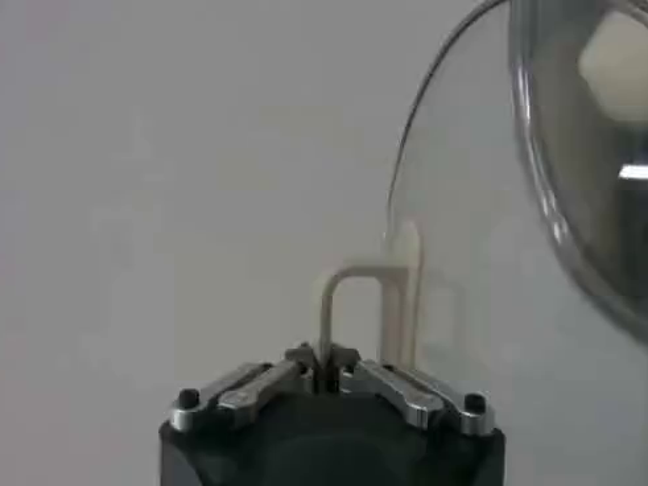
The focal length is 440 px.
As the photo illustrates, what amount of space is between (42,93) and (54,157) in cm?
7.8

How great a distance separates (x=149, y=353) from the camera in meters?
0.57

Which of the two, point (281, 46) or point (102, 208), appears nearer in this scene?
point (281, 46)

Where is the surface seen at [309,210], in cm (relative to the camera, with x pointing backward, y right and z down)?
(-51.8, -1.8, -3.8)

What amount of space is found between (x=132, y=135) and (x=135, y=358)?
292mm

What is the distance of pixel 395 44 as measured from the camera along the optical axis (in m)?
0.48

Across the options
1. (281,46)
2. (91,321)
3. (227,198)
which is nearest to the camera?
(281,46)

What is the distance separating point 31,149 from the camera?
0.52 m

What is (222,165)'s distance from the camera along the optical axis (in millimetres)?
512

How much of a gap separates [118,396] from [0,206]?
296mm

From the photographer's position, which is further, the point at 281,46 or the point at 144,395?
the point at 144,395

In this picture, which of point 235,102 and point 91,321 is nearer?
point 235,102

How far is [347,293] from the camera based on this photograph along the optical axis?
53.1 centimetres

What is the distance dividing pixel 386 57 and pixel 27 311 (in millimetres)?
563

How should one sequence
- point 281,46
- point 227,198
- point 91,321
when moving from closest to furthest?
point 281,46 < point 227,198 < point 91,321

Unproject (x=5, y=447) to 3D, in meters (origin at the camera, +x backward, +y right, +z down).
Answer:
(-0.616, -0.474, 0.304)

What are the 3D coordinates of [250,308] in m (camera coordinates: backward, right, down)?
(-0.547, -0.094, 0.083)

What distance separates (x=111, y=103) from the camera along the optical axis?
505 mm

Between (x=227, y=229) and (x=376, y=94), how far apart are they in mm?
234

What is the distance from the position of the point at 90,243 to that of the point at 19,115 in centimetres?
17.9

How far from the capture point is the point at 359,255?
0.53 m

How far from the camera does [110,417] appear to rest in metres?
0.59

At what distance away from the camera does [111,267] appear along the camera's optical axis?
1.792ft
